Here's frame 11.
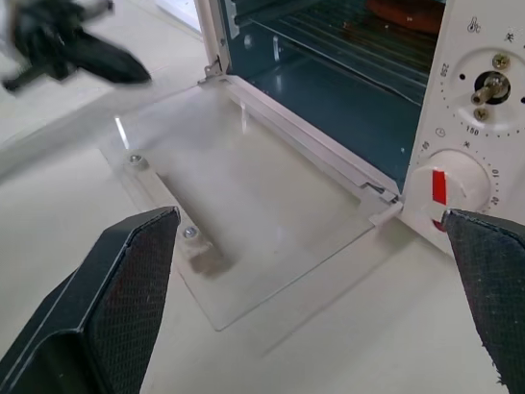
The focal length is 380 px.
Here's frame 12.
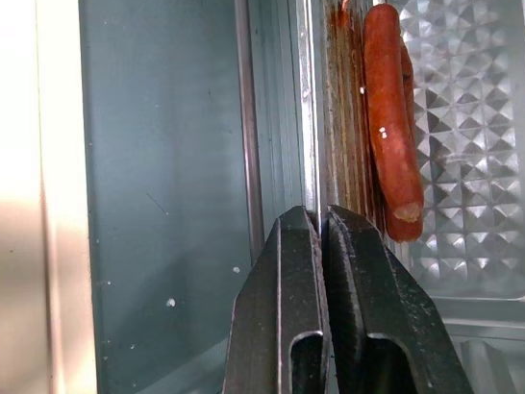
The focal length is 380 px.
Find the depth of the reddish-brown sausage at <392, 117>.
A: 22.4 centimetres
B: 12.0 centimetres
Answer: B
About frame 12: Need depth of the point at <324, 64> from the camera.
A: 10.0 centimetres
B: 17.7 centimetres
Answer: A
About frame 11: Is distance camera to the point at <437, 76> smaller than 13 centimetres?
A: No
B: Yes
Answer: A
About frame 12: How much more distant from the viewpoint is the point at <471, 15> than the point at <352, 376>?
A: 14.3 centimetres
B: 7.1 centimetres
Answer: A
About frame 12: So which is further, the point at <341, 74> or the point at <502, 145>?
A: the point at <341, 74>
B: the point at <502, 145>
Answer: B
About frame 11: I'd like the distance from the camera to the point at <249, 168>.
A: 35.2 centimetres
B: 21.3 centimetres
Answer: A
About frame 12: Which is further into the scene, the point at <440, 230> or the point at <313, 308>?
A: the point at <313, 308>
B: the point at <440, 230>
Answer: B
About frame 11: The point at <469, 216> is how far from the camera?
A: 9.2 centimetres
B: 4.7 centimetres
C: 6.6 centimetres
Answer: A
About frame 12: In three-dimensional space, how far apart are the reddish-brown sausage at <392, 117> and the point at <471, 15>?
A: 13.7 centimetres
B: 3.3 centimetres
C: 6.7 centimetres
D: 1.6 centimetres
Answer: A
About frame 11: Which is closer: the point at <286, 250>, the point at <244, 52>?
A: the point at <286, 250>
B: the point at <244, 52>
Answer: A
